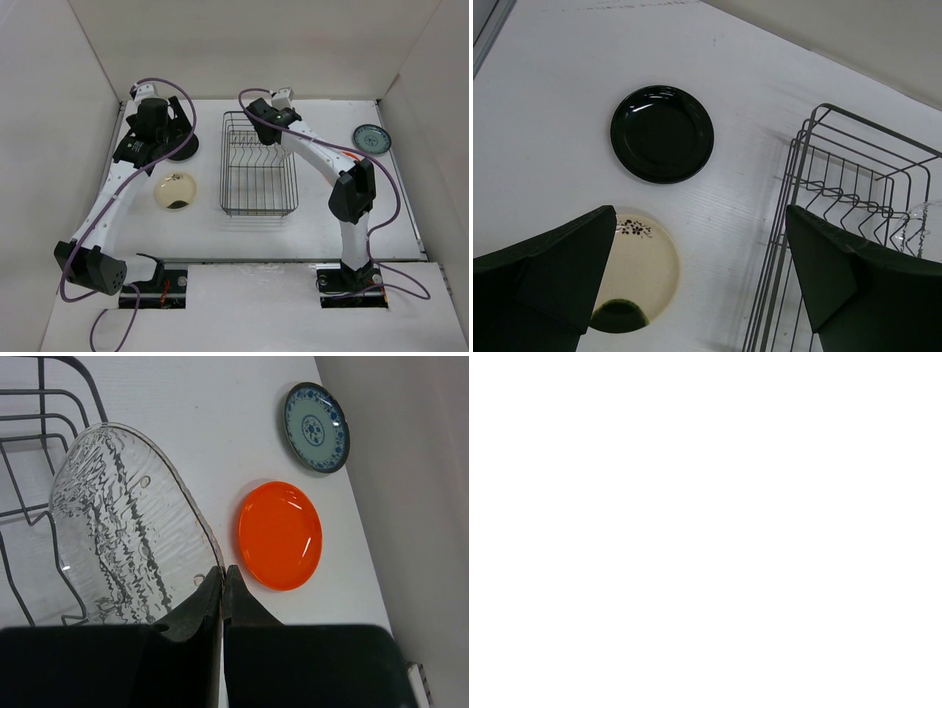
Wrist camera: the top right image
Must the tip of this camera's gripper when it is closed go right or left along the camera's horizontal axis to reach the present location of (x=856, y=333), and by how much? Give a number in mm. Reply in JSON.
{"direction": "right", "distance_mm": 46}

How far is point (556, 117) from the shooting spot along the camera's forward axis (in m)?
0.402

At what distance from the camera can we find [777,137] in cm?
48.5

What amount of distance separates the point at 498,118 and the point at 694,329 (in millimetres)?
395

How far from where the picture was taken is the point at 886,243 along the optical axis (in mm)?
504

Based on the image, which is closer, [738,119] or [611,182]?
[611,182]

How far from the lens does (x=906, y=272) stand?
0.061 m

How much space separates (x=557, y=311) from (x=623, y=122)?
1.156 feet

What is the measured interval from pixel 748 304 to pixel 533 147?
377mm

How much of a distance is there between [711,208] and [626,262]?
143 mm

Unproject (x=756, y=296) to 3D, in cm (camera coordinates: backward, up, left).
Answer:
(-42.9, -17.4, -7.0)

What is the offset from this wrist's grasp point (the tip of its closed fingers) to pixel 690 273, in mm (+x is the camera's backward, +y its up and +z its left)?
(-262, -118, 21)

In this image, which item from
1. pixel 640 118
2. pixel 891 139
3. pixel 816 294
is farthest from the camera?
pixel 891 139

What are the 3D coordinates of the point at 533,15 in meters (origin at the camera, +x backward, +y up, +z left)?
(-0.418, 0.243, 0.260)

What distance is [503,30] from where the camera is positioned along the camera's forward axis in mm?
404

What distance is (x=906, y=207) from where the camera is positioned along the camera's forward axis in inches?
20.84

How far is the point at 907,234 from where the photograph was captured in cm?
51.6

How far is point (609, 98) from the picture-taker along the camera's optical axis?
0.425m

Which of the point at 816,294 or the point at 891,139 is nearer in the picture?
the point at 816,294

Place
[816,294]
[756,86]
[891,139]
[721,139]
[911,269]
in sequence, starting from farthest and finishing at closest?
1. [891,139]
2. [756,86]
3. [721,139]
4. [816,294]
5. [911,269]

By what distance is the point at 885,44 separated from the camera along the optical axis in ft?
1.606

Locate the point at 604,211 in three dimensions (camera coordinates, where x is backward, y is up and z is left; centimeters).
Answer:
(-13.6, -1.5, 5.0)

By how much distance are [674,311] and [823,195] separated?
0.991 feet

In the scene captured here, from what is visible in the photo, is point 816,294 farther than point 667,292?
No

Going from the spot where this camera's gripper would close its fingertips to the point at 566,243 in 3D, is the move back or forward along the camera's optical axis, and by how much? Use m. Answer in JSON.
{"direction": "back", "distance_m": 0.051}

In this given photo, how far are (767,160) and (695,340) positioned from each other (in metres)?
0.291

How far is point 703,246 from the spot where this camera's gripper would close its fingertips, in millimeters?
285
